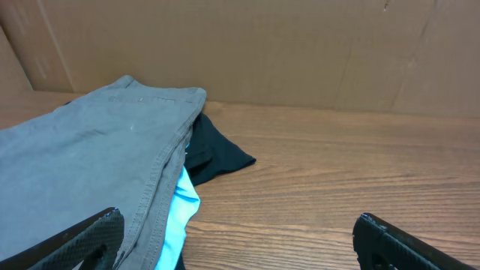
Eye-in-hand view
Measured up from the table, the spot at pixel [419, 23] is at 21.1 cm.
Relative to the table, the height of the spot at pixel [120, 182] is 4.3 cm.
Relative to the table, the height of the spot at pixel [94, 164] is 4.0 cm.
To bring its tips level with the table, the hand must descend 16.8 cm.
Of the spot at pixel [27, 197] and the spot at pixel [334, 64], the spot at pixel [334, 64] is higher.
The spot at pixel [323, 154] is 0.0 cm above the table.
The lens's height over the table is 24.5 cm.
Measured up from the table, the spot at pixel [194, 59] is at 10.5 cm.
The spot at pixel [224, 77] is 6.4 cm above the table.
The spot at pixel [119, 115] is 4.9 cm above the table.
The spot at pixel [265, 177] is 0.0 cm above the table.
